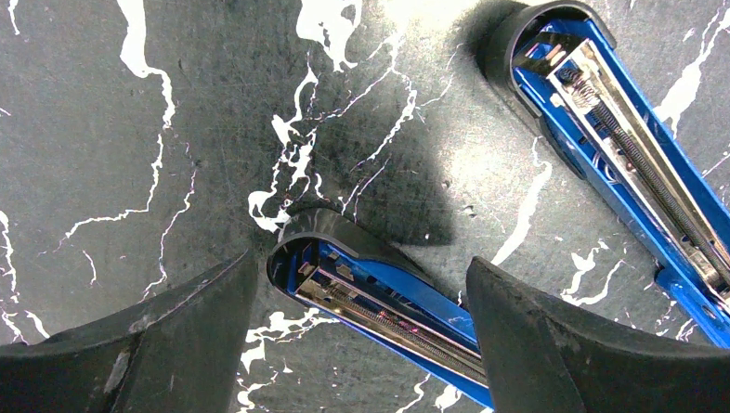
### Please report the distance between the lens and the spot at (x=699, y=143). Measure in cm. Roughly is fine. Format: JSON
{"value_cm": 15}

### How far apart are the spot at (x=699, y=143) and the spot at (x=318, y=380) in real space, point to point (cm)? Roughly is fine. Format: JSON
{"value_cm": 19}

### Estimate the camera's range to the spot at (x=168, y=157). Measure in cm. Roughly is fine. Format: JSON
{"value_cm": 13}

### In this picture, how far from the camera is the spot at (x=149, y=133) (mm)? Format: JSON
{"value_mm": 130}

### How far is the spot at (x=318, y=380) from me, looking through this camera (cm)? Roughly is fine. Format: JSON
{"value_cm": 19}

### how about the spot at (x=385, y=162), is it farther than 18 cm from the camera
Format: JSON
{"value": false}

